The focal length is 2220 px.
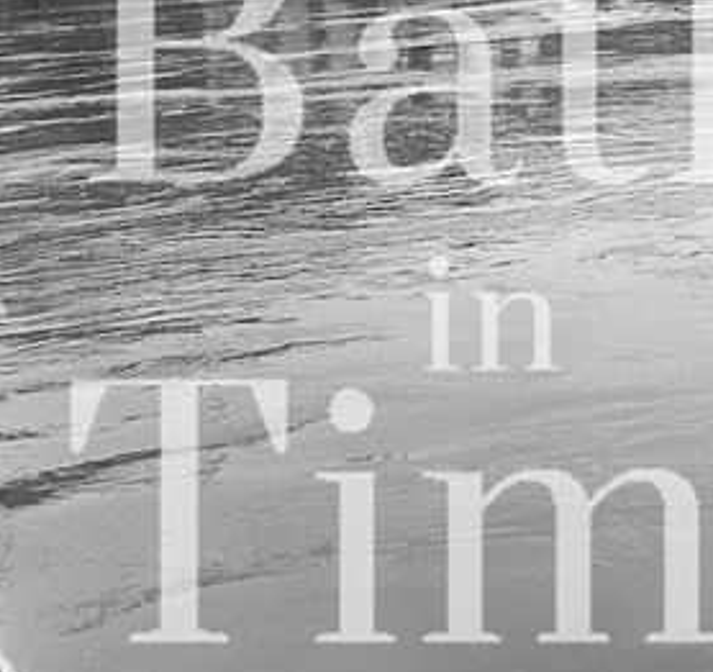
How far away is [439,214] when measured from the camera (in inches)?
516

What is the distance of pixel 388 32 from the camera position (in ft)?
97.3

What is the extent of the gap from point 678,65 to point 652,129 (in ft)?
17.6

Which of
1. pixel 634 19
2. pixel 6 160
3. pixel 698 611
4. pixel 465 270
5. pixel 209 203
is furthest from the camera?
pixel 634 19

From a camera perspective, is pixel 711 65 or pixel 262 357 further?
pixel 711 65

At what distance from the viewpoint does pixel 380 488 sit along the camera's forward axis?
7.56m

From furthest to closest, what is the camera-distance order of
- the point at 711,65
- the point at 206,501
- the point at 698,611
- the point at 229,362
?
the point at 711,65, the point at 229,362, the point at 206,501, the point at 698,611

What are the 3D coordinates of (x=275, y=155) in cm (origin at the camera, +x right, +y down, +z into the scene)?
(-60, -134, 1653)

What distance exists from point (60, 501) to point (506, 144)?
9047mm

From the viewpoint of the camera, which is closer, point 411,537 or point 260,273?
point 411,537

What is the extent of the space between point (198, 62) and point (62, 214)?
12.0 meters

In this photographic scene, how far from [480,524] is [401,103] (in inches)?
499

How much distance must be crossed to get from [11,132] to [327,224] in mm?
6973

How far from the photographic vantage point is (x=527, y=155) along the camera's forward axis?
51.0 ft

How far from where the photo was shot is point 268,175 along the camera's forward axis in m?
15.5

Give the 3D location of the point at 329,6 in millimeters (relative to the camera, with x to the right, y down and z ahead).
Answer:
(-450, -5567, 37613)

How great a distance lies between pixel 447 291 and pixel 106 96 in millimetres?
12008

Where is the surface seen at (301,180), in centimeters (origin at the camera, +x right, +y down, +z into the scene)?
(-37, -105, 1511)

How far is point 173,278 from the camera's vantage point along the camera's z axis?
38.0ft

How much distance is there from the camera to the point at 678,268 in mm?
10997

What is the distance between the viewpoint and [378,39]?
28052 millimetres

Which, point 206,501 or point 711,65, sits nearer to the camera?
point 206,501

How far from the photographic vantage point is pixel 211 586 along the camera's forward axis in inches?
265
